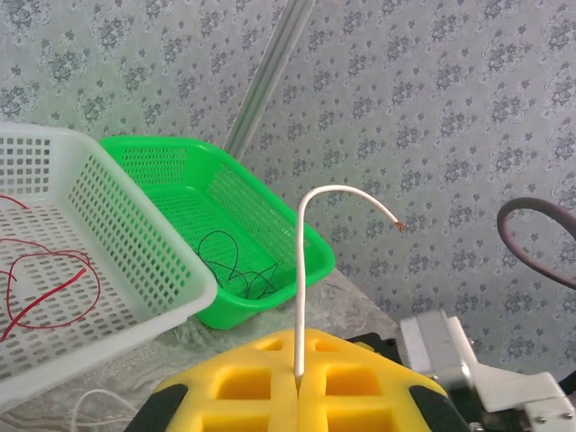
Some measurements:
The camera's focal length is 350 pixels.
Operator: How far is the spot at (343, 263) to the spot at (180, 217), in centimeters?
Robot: Around 38.6 cm.
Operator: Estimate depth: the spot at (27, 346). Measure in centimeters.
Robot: That's 34.5 cm.
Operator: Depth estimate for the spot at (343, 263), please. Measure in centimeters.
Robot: 82.0 cm or so.
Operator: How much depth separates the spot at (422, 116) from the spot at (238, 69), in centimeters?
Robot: About 10.4 cm.
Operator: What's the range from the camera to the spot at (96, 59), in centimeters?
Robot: It's about 54.9 cm away.
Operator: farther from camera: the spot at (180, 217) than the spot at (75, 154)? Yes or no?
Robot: yes
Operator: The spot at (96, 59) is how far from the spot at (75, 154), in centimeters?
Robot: Around 16.6 cm.
